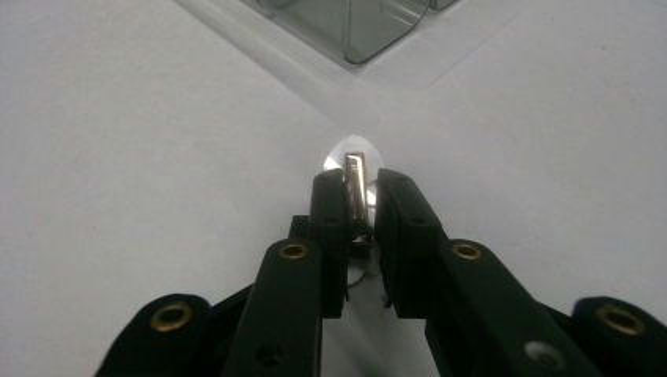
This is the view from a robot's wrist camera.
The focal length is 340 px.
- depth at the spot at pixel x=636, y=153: 129 millimetres
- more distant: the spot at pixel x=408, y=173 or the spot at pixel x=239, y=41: the spot at pixel x=239, y=41
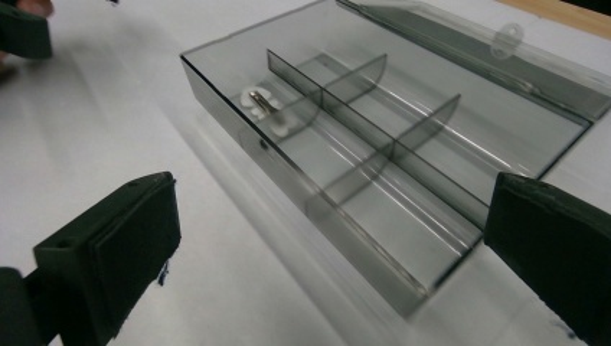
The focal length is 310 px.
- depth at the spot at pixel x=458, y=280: 143 millimetres
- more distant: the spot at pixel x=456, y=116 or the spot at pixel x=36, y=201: the spot at pixel x=456, y=116
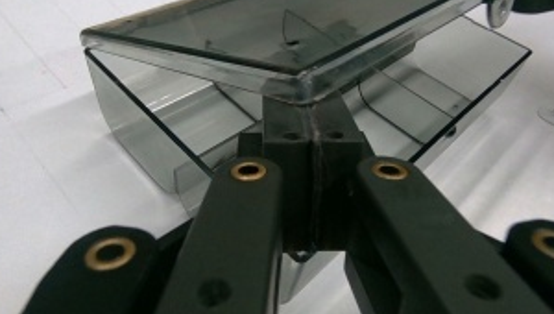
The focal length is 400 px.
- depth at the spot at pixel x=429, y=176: 201 millimetres
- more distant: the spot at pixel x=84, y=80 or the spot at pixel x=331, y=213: the spot at pixel x=84, y=80
